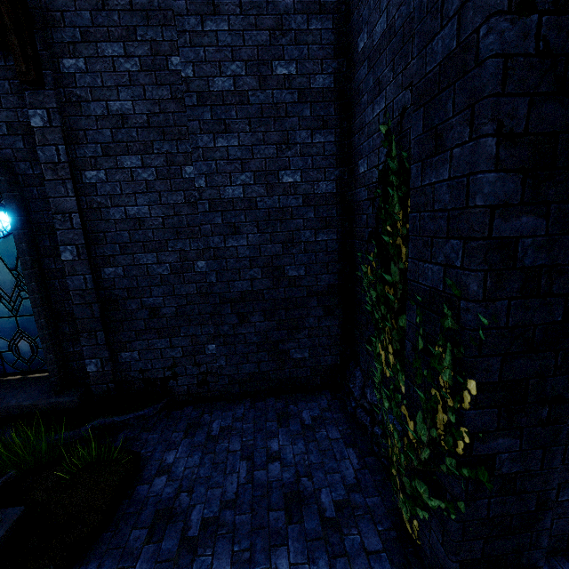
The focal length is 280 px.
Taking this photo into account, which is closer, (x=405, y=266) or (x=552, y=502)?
(x=552, y=502)

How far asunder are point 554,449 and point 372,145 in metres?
3.48

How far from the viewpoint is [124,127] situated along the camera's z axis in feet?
14.0

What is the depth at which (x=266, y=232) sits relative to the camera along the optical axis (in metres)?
4.77

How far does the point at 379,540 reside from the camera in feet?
9.42

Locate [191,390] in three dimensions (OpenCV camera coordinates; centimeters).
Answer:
(-171, 196, 524)

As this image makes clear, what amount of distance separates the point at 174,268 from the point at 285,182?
2.33 metres

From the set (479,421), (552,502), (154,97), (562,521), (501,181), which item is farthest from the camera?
(154,97)

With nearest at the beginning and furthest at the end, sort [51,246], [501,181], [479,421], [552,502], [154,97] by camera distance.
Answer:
[501,181], [479,421], [552,502], [154,97], [51,246]

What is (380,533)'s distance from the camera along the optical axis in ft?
9.62

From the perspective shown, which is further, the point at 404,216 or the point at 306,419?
the point at 306,419

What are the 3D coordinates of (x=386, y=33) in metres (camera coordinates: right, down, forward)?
(1.11, -2.73, 3.09)

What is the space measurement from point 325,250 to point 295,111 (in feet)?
7.29

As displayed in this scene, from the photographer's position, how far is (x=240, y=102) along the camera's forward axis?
14.2 feet

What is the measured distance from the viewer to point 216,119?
14.3 feet

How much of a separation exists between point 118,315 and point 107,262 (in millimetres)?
902

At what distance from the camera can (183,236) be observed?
4.67 metres

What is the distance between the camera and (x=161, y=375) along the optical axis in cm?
513

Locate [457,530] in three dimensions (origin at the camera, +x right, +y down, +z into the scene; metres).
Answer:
(1.27, 1.81, 2.09)

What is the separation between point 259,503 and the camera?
3.33 meters

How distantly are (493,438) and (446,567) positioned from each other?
1196 millimetres

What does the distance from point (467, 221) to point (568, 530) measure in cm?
314

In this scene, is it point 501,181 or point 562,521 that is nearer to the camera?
point 501,181
